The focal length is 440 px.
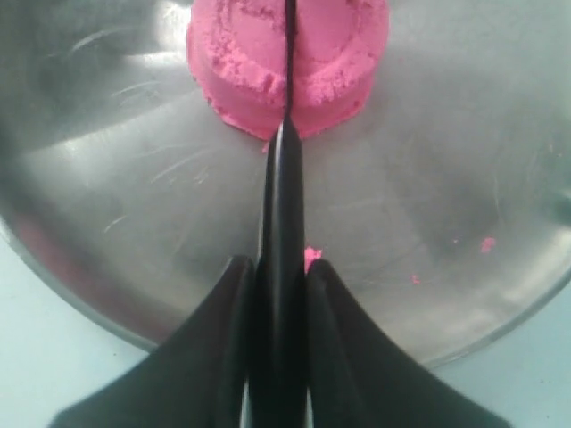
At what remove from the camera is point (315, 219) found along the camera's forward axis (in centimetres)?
17.0

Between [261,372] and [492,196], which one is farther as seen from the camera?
[492,196]

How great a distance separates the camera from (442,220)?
173 mm

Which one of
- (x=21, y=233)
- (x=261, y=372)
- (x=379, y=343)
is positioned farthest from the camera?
(x=21, y=233)

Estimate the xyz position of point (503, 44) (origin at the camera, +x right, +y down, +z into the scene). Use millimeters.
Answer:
(92, -62, 186)

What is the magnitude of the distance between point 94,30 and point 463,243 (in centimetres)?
16.9

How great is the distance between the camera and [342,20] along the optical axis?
14.1 centimetres

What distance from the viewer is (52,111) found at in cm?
17.3

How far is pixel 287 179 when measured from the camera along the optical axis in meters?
0.129

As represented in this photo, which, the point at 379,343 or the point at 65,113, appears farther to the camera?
the point at 65,113

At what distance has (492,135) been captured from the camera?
180mm

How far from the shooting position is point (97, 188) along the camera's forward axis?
0.169m

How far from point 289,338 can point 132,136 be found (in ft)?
0.343

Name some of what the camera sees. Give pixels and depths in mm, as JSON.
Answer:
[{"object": "black knife", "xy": [281, 197], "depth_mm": 127}, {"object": "dough", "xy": [242, 45], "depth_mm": 139}, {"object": "plate", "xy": [446, 178], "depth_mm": 176}]

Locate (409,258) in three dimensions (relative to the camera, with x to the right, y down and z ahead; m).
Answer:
(0.049, 0.025, 0.170)

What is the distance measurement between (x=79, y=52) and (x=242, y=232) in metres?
0.097

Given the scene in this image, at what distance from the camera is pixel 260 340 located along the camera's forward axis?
4.50 inches

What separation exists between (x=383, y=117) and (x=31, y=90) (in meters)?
0.139
